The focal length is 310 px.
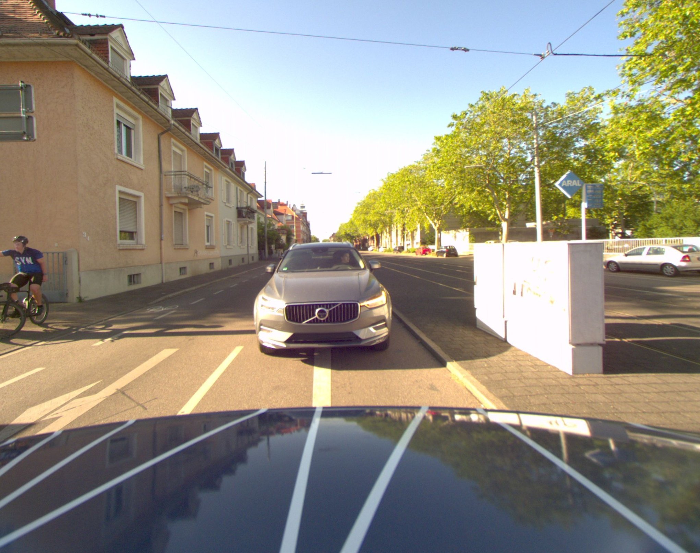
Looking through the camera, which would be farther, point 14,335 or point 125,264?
point 125,264

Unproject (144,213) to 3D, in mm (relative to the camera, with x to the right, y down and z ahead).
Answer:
(-8459, -2540, 11818)

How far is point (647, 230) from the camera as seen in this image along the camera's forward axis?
88.8 feet

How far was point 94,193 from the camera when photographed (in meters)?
9.01

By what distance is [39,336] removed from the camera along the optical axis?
19.2 ft

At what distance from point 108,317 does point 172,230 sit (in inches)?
297

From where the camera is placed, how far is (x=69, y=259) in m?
8.17

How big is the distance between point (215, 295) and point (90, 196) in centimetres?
511

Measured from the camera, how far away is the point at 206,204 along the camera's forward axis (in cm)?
1594

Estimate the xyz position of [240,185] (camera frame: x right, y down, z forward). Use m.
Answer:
(-9.84, -8.00, 26.27)

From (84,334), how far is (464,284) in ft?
38.4

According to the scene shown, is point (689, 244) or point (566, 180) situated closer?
point (689, 244)

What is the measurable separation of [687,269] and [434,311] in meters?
14.3

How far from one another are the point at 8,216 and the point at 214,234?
39.2 ft

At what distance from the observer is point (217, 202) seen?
2050 cm

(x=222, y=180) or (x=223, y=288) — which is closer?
(x=223, y=288)

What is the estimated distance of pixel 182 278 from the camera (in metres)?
15.2

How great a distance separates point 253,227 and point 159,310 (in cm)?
2425

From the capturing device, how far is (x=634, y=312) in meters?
7.39

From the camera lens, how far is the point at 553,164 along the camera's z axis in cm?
2683

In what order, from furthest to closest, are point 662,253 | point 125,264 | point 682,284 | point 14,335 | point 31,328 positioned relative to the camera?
point 662,253 > point 682,284 > point 125,264 > point 31,328 > point 14,335

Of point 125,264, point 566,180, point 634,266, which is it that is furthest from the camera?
point 566,180

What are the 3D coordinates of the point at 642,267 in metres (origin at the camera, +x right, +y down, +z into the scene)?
(13.73, -0.53, 16.35)
